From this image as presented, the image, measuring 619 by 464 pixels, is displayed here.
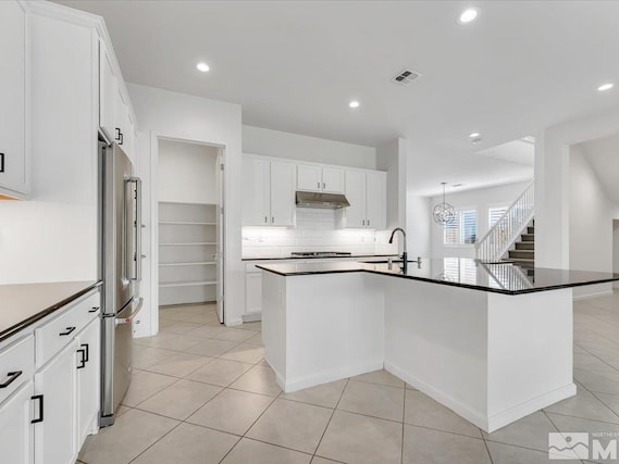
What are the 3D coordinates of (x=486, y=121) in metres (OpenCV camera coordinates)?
(2.65, -1.66, 4.61)

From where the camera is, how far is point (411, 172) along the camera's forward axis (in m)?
8.16

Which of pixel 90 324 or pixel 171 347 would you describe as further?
pixel 171 347

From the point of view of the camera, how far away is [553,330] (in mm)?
2117

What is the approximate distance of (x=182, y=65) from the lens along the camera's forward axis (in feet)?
10.5

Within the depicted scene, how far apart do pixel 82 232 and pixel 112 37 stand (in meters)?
1.99

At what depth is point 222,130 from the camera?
407cm

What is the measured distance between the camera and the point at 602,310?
4.96 m

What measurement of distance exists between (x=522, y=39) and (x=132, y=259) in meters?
3.69

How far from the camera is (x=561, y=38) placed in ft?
8.73

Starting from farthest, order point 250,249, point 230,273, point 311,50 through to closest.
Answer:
1. point 250,249
2. point 230,273
3. point 311,50

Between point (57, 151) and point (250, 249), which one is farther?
point (250, 249)

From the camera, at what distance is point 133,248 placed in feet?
7.72

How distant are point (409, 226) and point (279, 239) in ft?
25.8

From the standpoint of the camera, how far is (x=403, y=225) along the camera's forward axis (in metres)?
5.43

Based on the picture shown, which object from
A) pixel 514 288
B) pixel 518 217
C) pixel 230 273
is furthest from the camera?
pixel 518 217

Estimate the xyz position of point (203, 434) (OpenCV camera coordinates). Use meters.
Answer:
(-0.63, 1.21, 1.87)

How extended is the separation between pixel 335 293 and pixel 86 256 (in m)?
1.73

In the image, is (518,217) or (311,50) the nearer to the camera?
(311,50)

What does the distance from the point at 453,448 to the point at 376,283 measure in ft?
4.20

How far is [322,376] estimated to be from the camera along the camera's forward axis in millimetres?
2483

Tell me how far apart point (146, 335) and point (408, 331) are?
2.99 meters

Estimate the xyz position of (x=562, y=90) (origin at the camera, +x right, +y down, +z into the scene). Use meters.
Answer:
(2.97, -1.66, 3.60)
